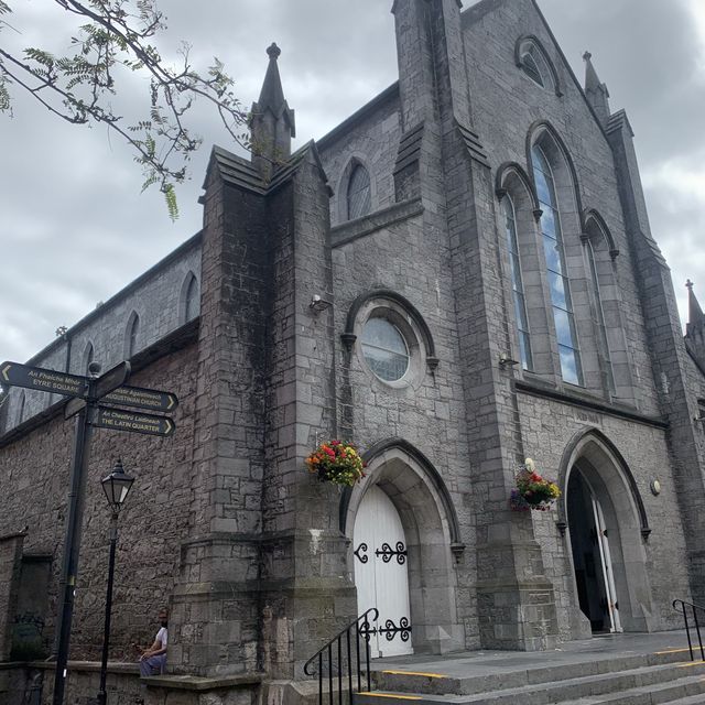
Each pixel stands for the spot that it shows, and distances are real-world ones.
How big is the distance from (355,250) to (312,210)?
1280 millimetres

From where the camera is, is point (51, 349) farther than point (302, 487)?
Yes

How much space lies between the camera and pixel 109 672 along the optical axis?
10.8m

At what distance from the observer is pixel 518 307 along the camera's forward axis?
16.2 metres

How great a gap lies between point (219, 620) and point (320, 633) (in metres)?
1.25

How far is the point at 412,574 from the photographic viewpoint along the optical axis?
1195 cm

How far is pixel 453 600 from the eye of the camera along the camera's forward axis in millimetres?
11664

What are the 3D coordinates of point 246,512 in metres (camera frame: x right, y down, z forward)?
(-1.43, 2.15, 9.89)

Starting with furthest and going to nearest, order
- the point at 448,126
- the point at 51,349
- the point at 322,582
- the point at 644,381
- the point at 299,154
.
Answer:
1. the point at 51,349
2. the point at 644,381
3. the point at 448,126
4. the point at 299,154
5. the point at 322,582

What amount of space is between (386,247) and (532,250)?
5203 mm

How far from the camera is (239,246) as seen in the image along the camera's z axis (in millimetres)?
11133

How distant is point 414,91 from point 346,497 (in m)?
9.27

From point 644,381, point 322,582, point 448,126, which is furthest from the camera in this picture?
point 644,381

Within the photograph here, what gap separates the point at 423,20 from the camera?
1612 cm

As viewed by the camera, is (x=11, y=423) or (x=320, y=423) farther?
(x=11, y=423)

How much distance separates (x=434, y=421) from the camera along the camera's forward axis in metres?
12.6

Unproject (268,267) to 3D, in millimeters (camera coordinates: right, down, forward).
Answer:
(-1300, -1317, 11352)

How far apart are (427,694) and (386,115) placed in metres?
13.5

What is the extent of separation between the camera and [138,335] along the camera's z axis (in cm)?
2267

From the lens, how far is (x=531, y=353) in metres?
16.0

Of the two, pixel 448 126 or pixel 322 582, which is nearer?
pixel 322 582

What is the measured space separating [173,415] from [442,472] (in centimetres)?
452

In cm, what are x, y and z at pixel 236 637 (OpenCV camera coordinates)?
(-145, 356, 919)
